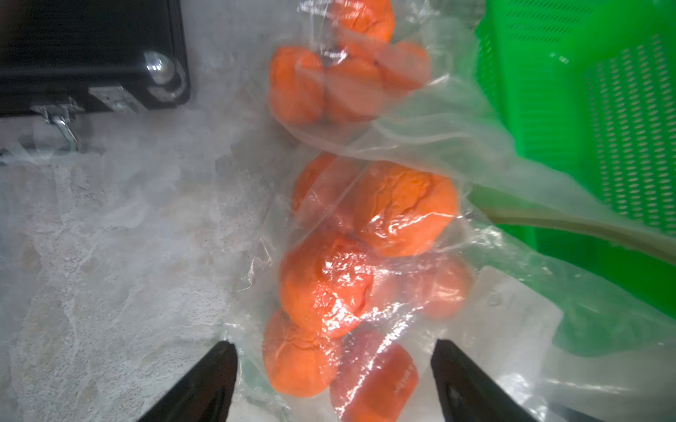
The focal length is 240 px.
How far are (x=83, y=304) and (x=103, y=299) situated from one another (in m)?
0.02

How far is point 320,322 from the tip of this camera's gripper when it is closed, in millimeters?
64

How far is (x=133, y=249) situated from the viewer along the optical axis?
233 mm

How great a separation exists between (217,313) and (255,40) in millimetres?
285

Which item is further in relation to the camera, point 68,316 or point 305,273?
point 68,316

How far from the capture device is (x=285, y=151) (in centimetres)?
26.8

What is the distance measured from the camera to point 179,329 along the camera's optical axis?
0.23m

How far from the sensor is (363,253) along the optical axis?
15.7 cm

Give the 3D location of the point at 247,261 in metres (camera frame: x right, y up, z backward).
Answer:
(-0.092, -0.046, -0.252)

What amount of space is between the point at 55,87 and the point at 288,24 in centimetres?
22.4

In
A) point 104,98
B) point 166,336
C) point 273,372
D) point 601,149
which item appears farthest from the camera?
point 601,149

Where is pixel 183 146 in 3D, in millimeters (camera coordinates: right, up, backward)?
(-158, 67, -248)

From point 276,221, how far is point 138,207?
0.13 meters

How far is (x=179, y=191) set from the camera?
244mm

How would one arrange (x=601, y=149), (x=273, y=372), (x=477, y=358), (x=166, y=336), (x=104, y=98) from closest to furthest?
1. (x=477, y=358)
2. (x=273, y=372)
3. (x=104, y=98)
4. (x=166, y=336)
5. (x=601, y=149)

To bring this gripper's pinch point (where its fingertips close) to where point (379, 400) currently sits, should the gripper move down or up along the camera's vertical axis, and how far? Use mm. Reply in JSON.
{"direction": "down", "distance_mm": 68}

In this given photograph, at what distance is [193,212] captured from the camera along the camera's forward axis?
0.804ft

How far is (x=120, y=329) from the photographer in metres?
0.23

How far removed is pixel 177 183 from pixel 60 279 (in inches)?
5.13

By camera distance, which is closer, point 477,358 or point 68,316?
point 477,358

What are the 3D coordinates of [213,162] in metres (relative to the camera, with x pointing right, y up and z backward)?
(-0.129, 0.052, -0.252)

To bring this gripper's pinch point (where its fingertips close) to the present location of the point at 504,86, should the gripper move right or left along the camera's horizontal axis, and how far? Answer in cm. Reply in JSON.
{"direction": "right", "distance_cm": 15.8}

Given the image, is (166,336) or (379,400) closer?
(379,400)

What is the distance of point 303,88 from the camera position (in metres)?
0.22

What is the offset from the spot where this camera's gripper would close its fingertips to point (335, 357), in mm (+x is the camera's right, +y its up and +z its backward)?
(1, -47, -77)

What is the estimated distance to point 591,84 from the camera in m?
0.34

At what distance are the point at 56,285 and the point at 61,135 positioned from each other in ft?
0.43
